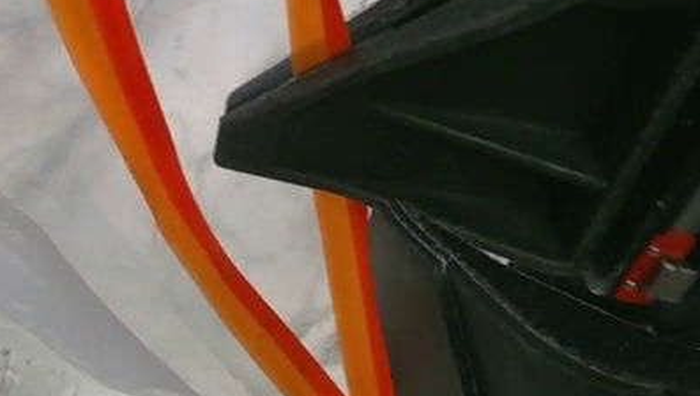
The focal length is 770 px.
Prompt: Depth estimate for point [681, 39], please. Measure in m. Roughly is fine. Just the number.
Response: 0.14

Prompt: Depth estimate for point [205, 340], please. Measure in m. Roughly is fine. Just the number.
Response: 0.42

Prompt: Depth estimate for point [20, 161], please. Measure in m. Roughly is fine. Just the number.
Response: 0.38

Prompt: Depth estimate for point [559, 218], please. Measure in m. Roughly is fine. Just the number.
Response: 0.17

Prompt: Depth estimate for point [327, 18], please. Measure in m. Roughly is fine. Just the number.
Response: 0.16

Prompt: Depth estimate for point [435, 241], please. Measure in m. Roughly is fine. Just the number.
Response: 0.12

